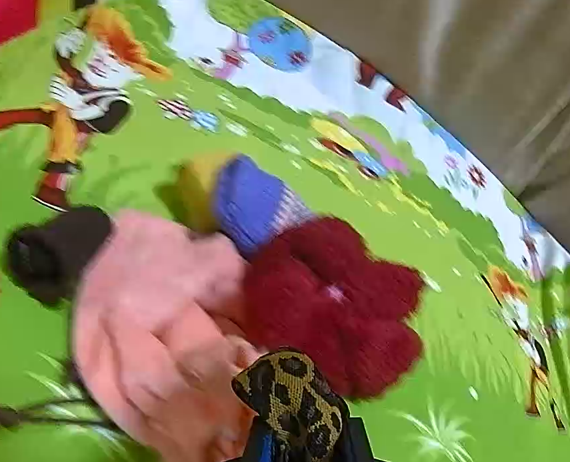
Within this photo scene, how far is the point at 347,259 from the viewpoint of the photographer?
0.21 meters

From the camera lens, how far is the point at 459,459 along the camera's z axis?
27.1 cm

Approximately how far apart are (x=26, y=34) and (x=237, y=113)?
0.769 ft

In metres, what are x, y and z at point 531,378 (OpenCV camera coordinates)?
(0.310, 0.171, 0.424)

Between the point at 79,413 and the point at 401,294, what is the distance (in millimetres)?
188

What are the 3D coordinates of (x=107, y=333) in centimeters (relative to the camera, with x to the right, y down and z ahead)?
(-8.6, 4.6, 17.9)

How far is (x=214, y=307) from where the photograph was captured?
206mm

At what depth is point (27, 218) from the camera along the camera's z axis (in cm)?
21.6

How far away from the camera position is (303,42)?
57.4cm

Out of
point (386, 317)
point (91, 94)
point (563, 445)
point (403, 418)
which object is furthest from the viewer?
point (563, 445)

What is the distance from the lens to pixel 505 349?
42.3 cm

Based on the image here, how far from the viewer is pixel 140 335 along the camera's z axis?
180 millimetres

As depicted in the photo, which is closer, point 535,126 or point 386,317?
point 386,317

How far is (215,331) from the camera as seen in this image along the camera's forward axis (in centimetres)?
19.4

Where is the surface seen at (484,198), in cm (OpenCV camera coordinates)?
(34.4, -7.1, 66.3)

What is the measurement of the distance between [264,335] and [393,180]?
1.295 ft

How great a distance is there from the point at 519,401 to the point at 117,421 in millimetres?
416

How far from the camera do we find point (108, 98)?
0.33m

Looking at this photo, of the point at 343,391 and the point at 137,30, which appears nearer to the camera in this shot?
the point at 343,391

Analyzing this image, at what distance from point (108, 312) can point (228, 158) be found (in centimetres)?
13.9

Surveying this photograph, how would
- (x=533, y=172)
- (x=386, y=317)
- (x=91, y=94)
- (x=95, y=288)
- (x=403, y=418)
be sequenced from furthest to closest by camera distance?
1. (x=533, y=172)
2. (x=91, y=94)
3. (x=403, y=418)
4. (x=386, y=317)
5. (x=95, y=288)

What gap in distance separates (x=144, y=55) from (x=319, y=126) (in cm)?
23.1

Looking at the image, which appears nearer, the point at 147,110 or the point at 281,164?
the point at 147,110
